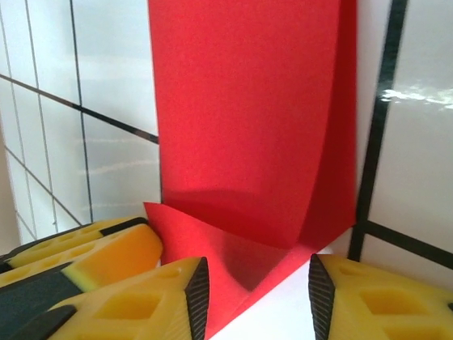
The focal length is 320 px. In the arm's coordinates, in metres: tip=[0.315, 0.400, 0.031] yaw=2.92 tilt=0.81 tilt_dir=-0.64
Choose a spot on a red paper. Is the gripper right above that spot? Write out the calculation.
Red paper: pixel (255, 33)
Going straight down, the gripper lands at: (287, 255)
Error right in the image ≈ -0.011 m
Error up in the image ≈ 0.069 m
Image right, in the arm's axes = (cos(yaw), sin(yaw)) = (cos(2.92), sin(2.92)) = (-0.976, 0.220)
Image up, in the arm's axes = (-sin(yaw), cos(yaw)) = (-0.220, -0.976)
Move = error right · image right + error up · image up = -0.011 · (-0.976, 0.220) + 0.069 · (-0.220, -0.976) = (-0.004, -0.070) m
New position = tip + move = (0.315, 0.400) + (-0.004, -0.070) = (0.311, 0.330) m
Length of the move = √((-0.004)² + (-0.070)²) = 0.070 m
Lined up (within 0.02 m)? 0.070 ≥ 0.02, so no
